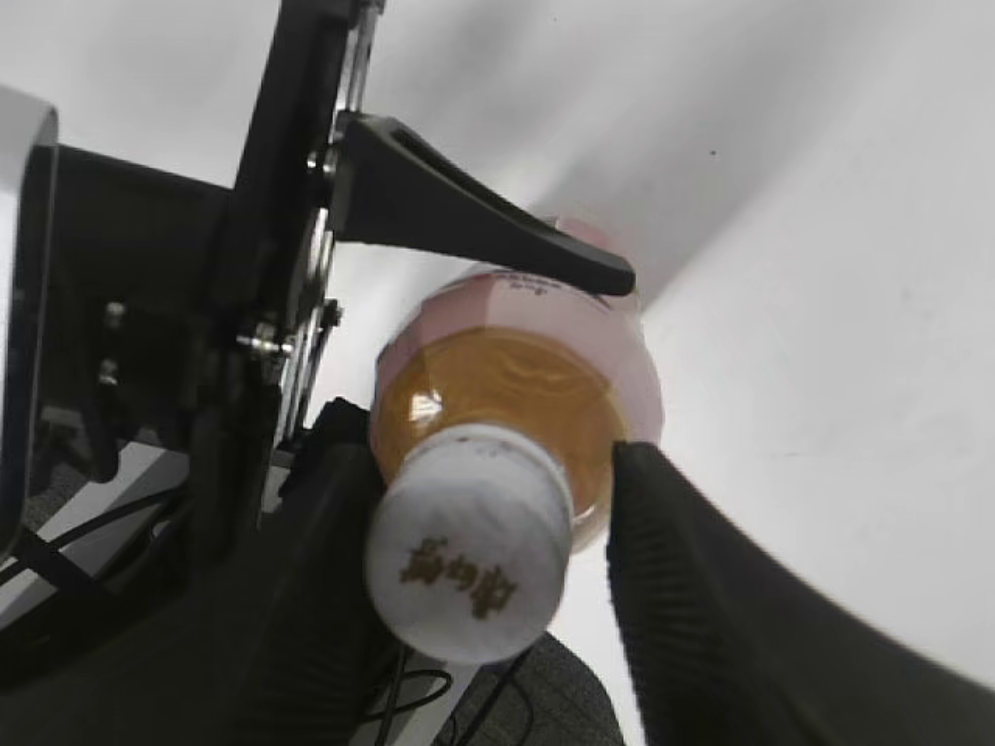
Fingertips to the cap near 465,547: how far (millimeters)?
about 26 millimetres
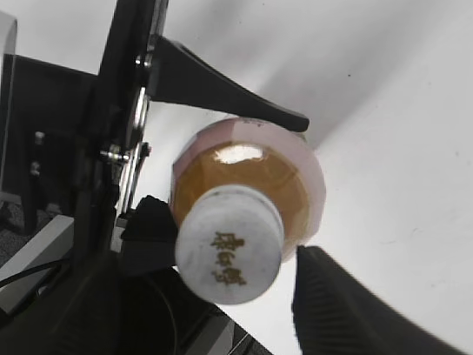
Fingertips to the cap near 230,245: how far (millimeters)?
about 21 millimetres
